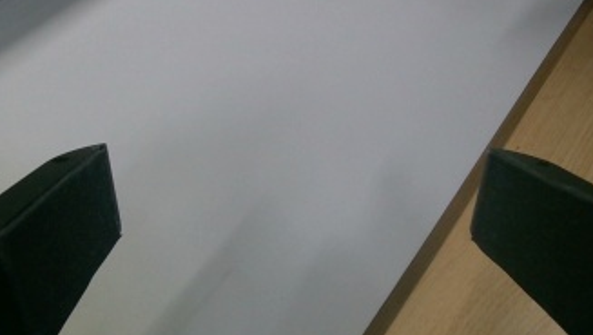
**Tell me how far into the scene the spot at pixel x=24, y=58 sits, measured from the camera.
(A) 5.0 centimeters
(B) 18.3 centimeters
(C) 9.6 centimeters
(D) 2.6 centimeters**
B

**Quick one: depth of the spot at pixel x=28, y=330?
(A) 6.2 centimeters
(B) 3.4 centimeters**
A

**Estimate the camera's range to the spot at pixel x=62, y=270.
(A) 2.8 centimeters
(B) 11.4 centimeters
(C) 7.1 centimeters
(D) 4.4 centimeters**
C

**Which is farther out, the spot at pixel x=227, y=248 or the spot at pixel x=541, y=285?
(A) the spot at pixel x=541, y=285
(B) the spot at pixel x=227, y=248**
B

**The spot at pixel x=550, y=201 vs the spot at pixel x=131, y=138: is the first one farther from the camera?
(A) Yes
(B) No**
B

